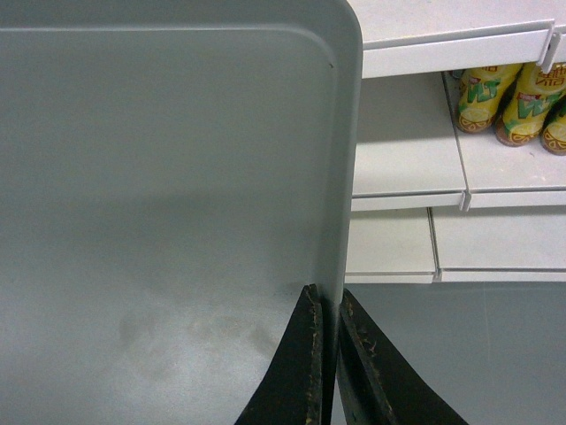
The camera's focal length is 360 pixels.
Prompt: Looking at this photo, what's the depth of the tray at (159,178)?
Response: About 12.4 cm from the camera.

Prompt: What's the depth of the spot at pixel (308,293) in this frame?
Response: The spot at pixel (308,293) sits about 9.0 cm away.

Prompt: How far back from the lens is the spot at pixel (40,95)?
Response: It's roughly 14.5 cm from the lens.

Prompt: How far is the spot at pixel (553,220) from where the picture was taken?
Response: 77.0 cm from the camera.

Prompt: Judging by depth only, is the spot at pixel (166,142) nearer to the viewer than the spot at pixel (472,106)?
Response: Yep.

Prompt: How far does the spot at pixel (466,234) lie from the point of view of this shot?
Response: 78.5 cm, roughly.

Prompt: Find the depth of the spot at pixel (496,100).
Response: The spot at pixel (496,100) sits about 55.3 cm away.

